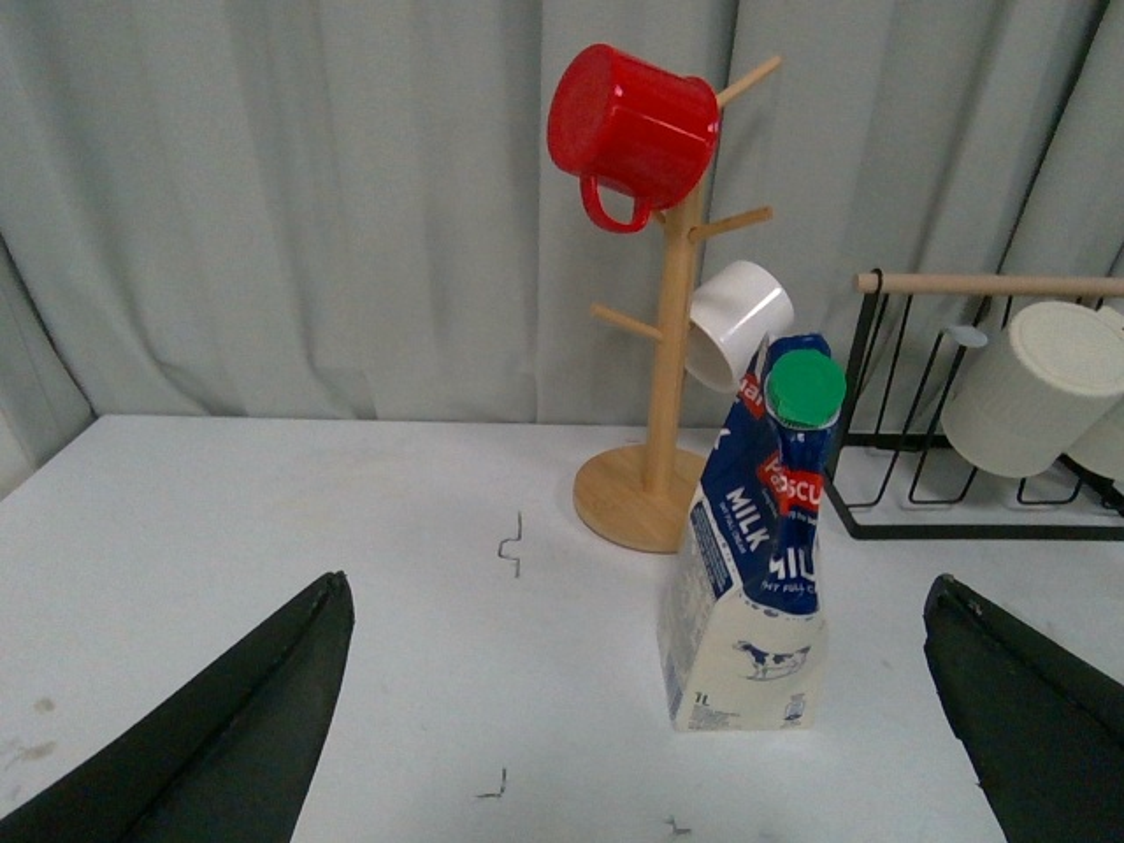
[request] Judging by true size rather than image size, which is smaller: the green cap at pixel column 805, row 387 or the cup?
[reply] The green cap.
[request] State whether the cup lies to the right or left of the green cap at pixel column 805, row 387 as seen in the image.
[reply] Left.
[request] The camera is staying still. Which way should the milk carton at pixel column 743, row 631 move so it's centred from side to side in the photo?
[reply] Left.
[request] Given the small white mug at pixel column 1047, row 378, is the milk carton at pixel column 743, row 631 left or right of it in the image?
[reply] Left.
